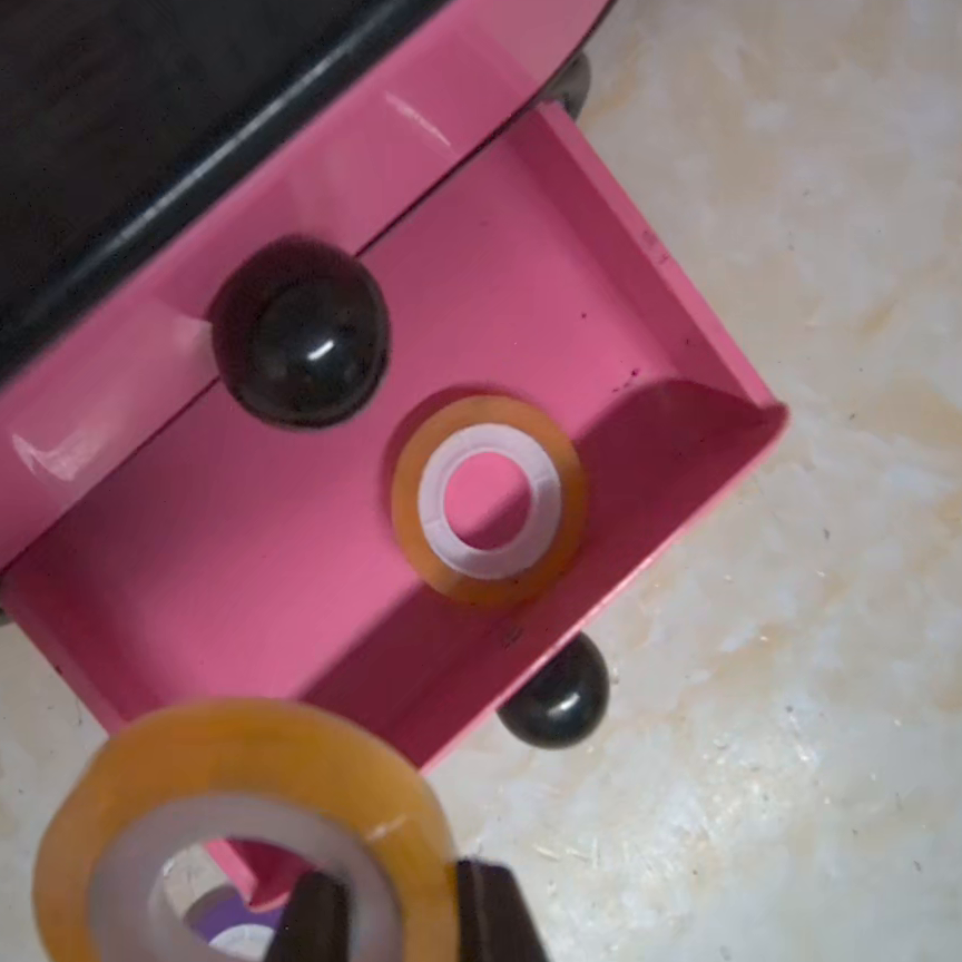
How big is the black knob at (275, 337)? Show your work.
Physical span ≈ 2.8 cm
Endpoints: (214, 348), (387, 319)
Apparent span = √((387 - 214)² + (348 - 319)²) = 175 px
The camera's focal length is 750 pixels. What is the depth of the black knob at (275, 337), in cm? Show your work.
Distance from the camera = focal length × physical span / apparent span = 750 × 2.8 / 175 = 12.0 cm
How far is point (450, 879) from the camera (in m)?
0.08
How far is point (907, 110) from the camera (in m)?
0.29
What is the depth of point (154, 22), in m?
0.09
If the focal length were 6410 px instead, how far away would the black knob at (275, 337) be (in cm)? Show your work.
Distance from the camera = focal length × physical span / apparent span = 6410 × 2.8 / 175 = 102.6 cm
